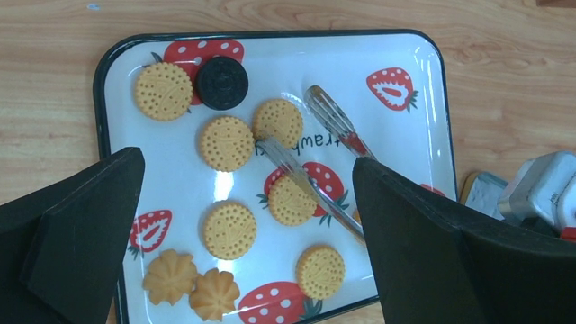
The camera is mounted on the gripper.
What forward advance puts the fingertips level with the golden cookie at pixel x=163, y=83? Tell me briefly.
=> Something like 13.7 cm.
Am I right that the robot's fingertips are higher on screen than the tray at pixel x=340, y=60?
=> No.
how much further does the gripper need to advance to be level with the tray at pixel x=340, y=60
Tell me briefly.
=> 20.8 cm or so.
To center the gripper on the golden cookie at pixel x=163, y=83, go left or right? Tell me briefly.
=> Left, judging by the image.
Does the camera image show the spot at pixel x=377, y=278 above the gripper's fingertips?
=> No.
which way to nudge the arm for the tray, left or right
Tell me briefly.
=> Easy: right.
